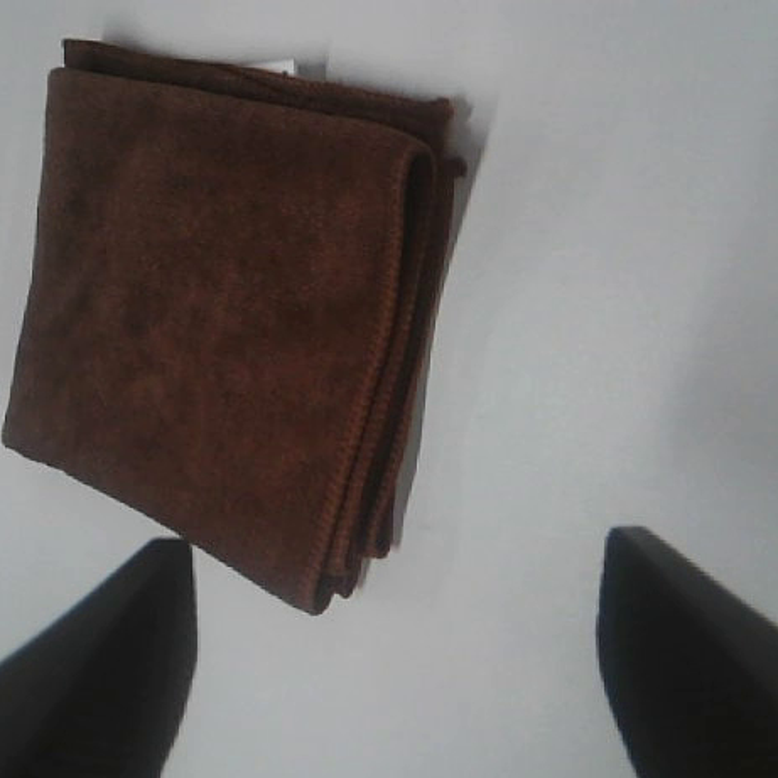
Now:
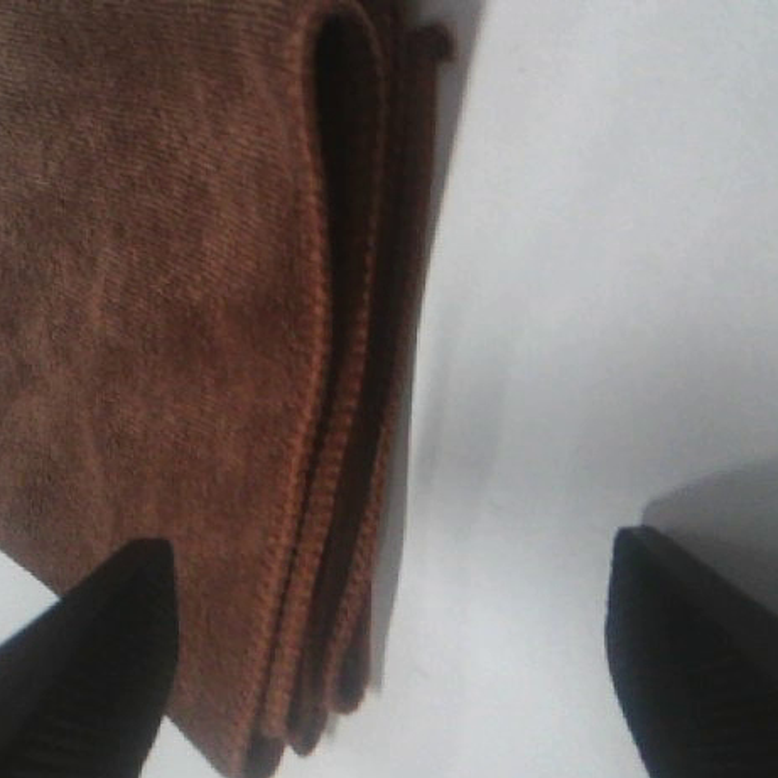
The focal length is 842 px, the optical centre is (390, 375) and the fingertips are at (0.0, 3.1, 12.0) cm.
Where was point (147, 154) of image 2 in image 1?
[272, 217]
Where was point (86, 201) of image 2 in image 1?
[219, 245]
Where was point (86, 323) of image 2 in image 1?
[210, 320]
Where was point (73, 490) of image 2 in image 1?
[179, 436]
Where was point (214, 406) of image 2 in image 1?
[305, 367]
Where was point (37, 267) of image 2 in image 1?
[171, 287]
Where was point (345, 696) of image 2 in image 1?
[380, 543]
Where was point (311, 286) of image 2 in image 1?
[386, 288]
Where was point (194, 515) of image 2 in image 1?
[284, 438]
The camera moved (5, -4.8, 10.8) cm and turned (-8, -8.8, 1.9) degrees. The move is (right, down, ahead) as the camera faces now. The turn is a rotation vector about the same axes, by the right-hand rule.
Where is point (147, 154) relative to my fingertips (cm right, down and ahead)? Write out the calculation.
Match in image 1: (272, 217)
Lens distortion: small
Corrected for the turn = (272, 217) rotated by (8, 8.8, -1.9) degrees = (393, 95)
Parallax in x = 393 - 147 = 246 px
Pixels from centre = 393 - 390 = 3 px
Depth = (focal length * move right - pixels from centre * move ahead) / parallax = (842 * 5 - 3 * 10.8) / 246 = (4210 - 32.4) / 246 = 4177.6 / 246 = 17.0 cm
Right of the camera = (x - centre x) * depth / focal length = (147 - 390) * 17.0 / 842 = -4.9 cm
Down from the camera = (y - centre y) * depth / focal length = (154 - 375) * 17.0 / 842 = -4.5 cm
Offset = (right, down, depth) - fingertips = (-4.9, -4.5, 17.0) - (0.0, 3.1, 12.0) = (-4.9, -7.6, 5.0) cm
Between the fingers? no
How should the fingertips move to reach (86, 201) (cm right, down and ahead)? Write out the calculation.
Match in image 1: (219, 245)
Lens distortion: small
Corrected for the turn = (219, 245) rotated by (8, 8.8, -1.9) degrees = (341, 129)
Parallax in x = 341 - 86 = 255 px
Pixels from centre = 341 - 390 = -49 px
Depth = (focal length * move right - pixels from centre * move ahead) / parallax = (842 * 5 - (-49) * 10.8) / 255 = (4210 - (-529.2)) / 255 = 4739.2 / 255 = 18.6 cm
Right of the camera = (x - centre x) * depth / focal length = (86 - 390) * 18.6 / 842 = -6.7 cm
Down from the camera = (y - centre y) * depth / focal length = (201 - 375) * 18.6 / 842 = -3.8 cm
Offset = (right, down, depth) - fingertips = (-6.7, -3.8, 18.6) - (0.0, 3.1, 12.0) = (-6.7, -6.9, 6.6) cm
Between the fingers? no
